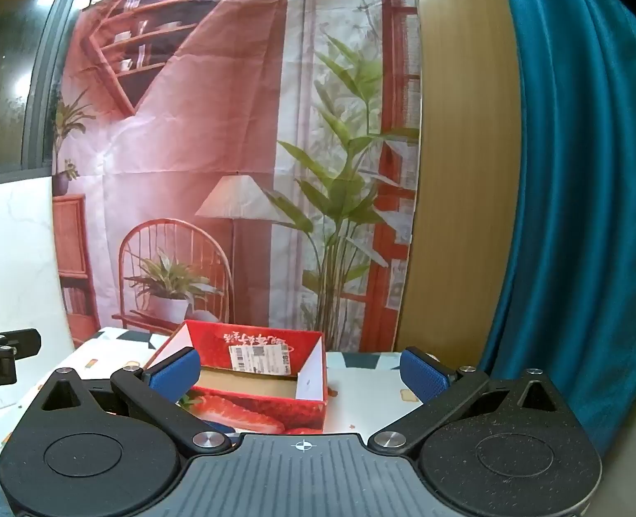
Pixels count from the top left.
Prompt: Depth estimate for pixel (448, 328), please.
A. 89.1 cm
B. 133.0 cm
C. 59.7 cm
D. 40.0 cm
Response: A

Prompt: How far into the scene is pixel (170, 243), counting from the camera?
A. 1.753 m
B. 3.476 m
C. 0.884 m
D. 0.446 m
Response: C

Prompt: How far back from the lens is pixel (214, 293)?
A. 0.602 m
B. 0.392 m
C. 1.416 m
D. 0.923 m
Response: D

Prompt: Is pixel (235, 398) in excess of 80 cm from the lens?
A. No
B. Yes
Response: A

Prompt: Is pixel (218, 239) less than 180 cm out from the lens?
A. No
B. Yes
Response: B

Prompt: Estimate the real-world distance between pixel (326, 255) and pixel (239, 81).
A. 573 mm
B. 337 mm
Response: A

